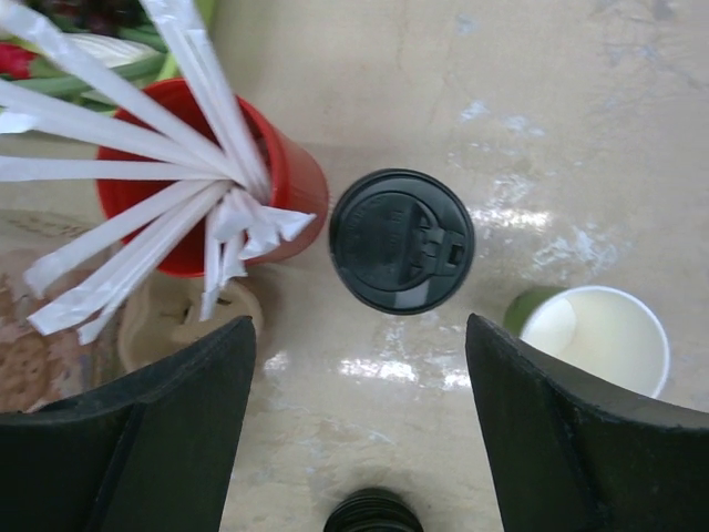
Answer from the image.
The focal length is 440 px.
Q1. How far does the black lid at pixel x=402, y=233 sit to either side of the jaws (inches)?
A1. Close to 1.0 in to the right.

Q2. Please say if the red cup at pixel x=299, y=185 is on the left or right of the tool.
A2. I'd say left.

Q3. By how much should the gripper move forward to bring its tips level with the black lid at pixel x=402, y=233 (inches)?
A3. Roughly 4.1 in.

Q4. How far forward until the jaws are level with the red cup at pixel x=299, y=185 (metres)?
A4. The red cup at pixel x=299, y=185 is 0.136 m ahead.

